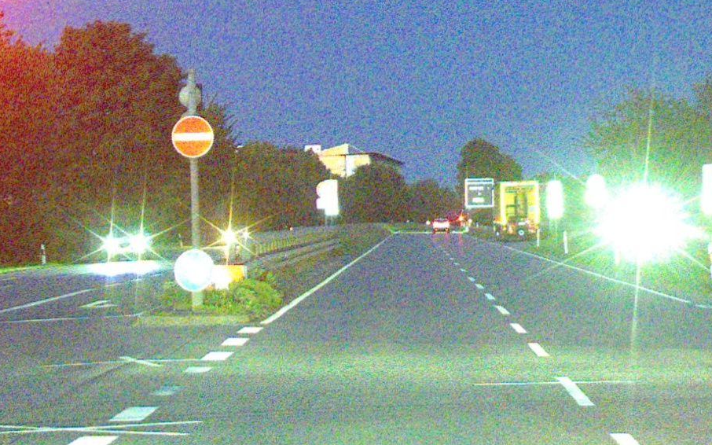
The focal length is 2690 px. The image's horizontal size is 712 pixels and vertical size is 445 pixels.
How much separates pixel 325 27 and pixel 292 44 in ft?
1.82

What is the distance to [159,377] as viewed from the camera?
25.5 meters

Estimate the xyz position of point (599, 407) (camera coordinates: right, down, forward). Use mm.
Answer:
(1919, 1449, 21187)

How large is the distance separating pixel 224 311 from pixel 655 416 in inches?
712

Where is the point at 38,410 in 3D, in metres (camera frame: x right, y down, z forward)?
(-2.48, 1.46, 21.17)

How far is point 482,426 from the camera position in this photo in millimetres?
19543

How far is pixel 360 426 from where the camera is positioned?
64.2 ft

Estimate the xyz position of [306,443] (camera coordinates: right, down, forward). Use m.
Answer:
(-0.33, 1.48, 18.16)

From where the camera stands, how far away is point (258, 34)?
39.3 meters

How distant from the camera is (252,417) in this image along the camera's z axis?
67.1 ft

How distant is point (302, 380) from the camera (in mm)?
25228

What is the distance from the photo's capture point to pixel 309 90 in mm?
39220

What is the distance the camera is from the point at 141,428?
63.7 ft

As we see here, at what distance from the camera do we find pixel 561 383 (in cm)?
2475
